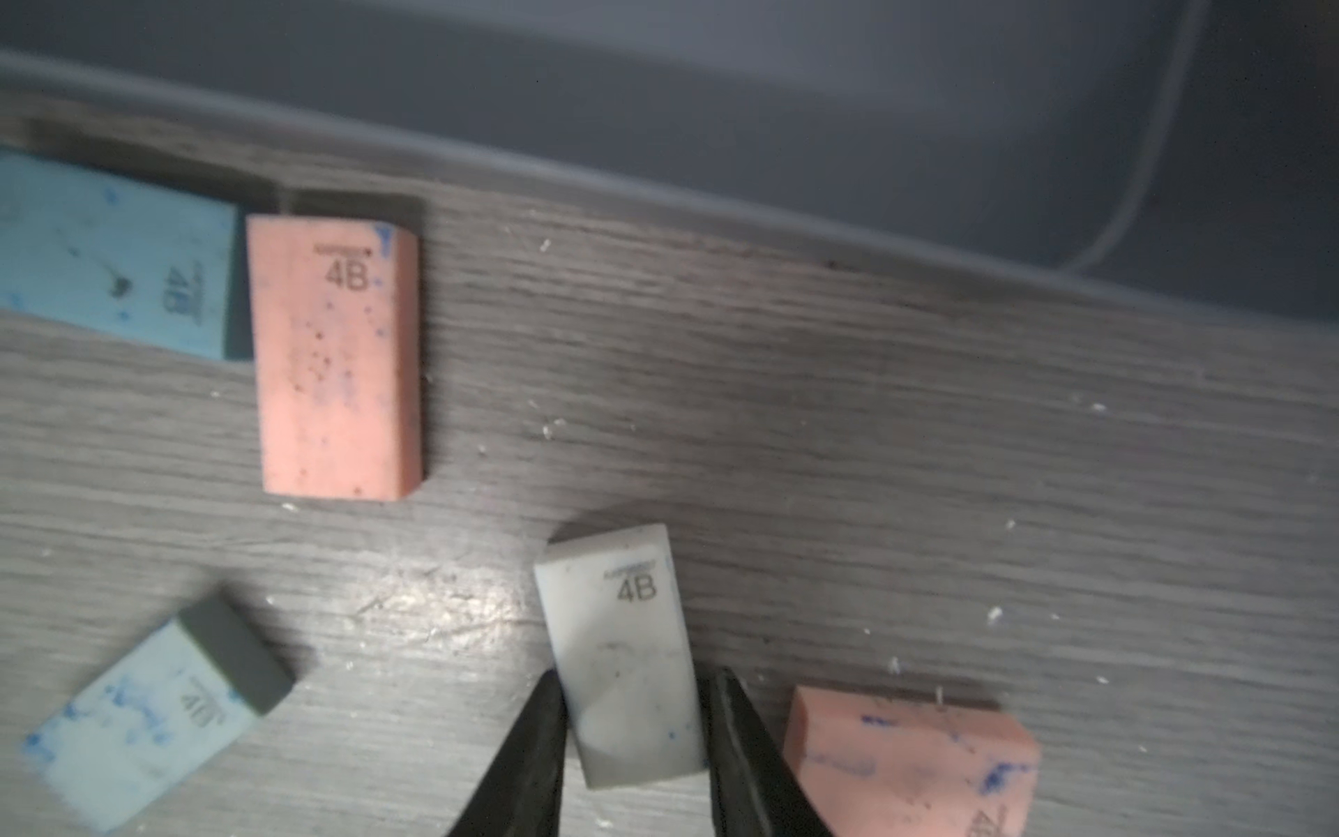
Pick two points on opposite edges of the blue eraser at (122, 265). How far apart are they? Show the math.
Physical span ≈ 2.4 cm
Edges: (106, 332), (142, 183)
Span in pixels = √((142 − 106)² + (332 − 183)²) = 153 px
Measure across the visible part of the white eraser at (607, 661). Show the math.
Physical span ≈ 2.3 cm
Edges: (558, 671), (688, 645)
Span in pixels = √((688 − 558)² + (671 − 645)²) = 133 px
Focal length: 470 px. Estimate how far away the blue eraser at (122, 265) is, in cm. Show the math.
Distance = focal length × physical span ÷ span in pixels = 470 × 2.4 ÷ 153 = 7.4 cm
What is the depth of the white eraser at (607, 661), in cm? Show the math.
Distance = focal length × physical span ÷ span in pixels = 470 × 2.3 ÷ 133 = 8.1 cm
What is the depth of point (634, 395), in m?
0.087
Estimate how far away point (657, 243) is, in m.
0.083
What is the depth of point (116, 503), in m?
0.094
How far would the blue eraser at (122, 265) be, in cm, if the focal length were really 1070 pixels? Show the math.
Distance = focal length × physical span ÷ span in pixels = 1070 × 2.4 ÷ 153 = 16.8 cm
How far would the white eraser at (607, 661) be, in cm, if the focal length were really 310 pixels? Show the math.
Distance = focal length × physical span ÷ span in pixels = 310 × 2.3 ÷ 133 = 5.4 cm
